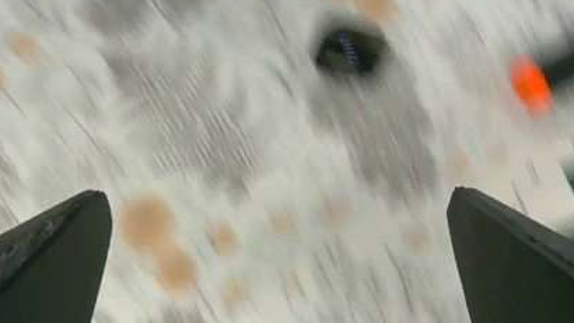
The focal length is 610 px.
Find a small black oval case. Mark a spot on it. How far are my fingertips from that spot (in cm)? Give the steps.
Where the fingertips would meet: pixel (278, 203), depth ≈ 14.9 cm
Small black oval case: pixel (352, 51), depth ≈ 43.6 cm
Forward = object depth - fingertip depth = 43.6 - 14.9 = 28.7 cm
Right of the fingertips ≈ 5.1 cm
Down from the fingertips ≈ -7.4 cm
Total distance = sqrt(forward^2 + right^2 + down^2) = sqrt(28.7^2 + 5.1^2 + (-7.4)^2) = 30.1 cm
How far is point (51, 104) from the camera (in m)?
0.459
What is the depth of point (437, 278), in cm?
41.0
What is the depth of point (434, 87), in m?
0.449
